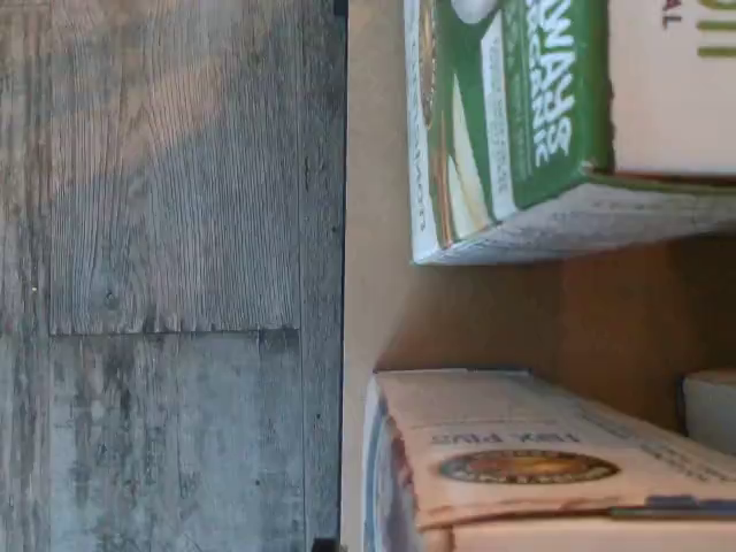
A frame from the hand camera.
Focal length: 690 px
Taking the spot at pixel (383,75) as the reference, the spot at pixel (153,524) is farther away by 69 mm.
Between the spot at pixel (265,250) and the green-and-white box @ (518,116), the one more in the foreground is the green-and-white box @ (518,116).
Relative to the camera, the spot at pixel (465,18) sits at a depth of 158 mm.
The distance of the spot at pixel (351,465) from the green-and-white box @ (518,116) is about 207 mm.
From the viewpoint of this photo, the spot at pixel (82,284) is 372 mm away.
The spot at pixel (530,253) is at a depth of 215 mm.
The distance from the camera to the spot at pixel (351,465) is 296 mm.
